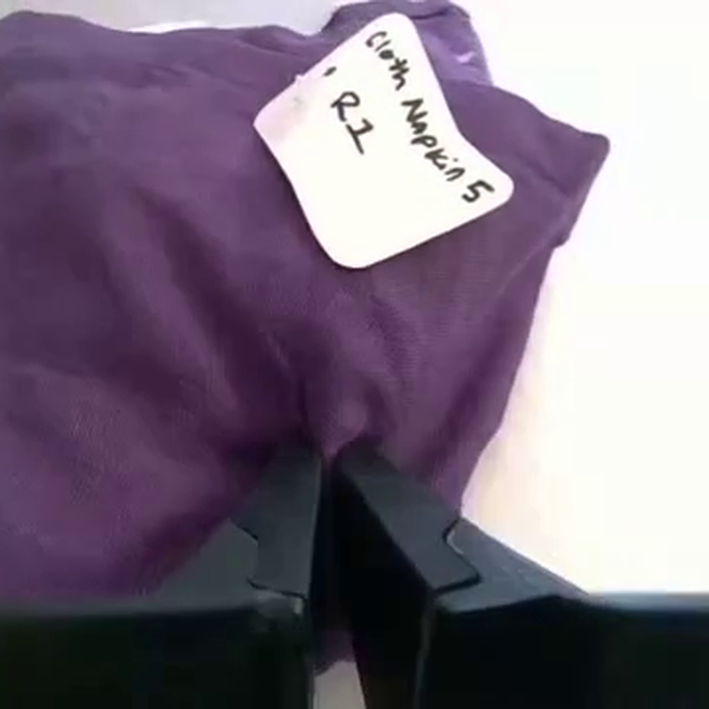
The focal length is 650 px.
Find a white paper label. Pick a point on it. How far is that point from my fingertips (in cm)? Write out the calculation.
Where the fingertips would meet: pixel (332, 468), depth ≈ 10.9 cm
White paper label: pixel (386, 136), depth ≈ 12.3 cm
Forward = object depth - fingertip depth = 12.3 - 10.9 = 1.4 cm
Right of the fingertips ≈ 1.2 cm
Down from the fingertips ≈ -6.1 cm
Total distance = √(forward² + right² + down²) = √(1.4² + 1.2² + (-6.1)²) = 6.4 cm
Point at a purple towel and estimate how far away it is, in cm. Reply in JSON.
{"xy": [308, 426], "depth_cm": 10.8}
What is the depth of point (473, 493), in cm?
10.9
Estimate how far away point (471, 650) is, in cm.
5.0
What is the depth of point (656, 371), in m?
0.122
